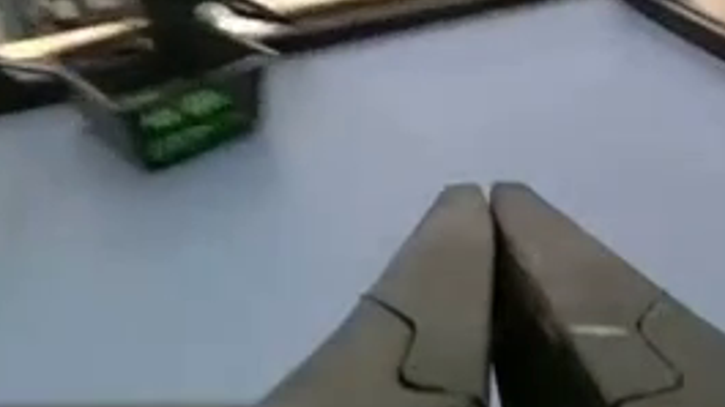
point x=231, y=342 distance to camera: 41.7 cm
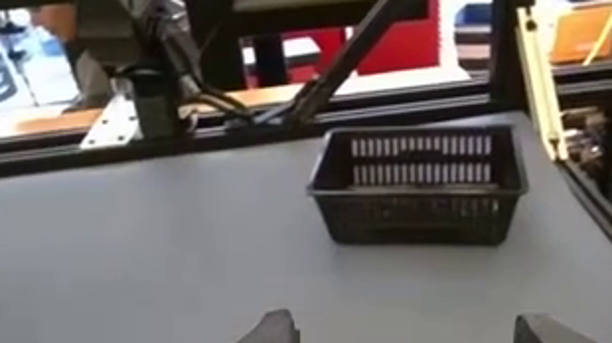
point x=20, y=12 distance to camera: 105.7 cm
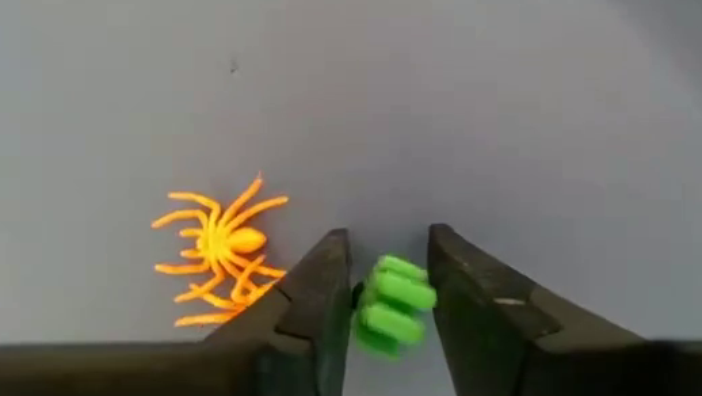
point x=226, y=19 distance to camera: 10.3 cm
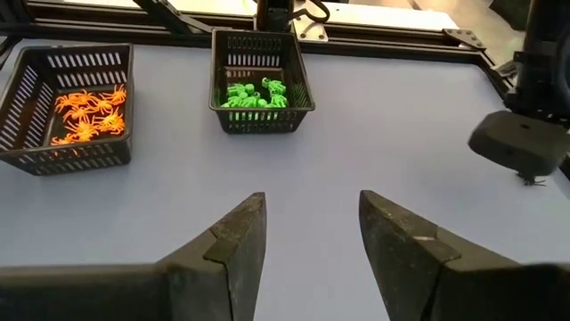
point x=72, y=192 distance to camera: 27.6 cm
